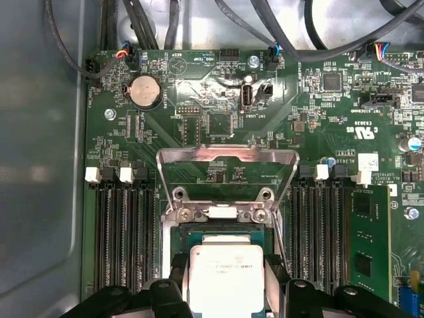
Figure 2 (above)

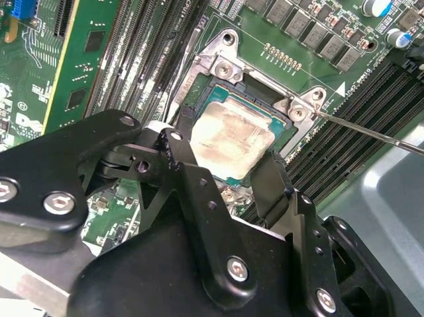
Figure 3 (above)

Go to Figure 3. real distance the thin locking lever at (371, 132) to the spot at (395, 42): 5 centimeters.
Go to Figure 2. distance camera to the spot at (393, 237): 17 centimeters.
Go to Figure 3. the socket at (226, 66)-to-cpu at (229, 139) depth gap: 2 centimeters.
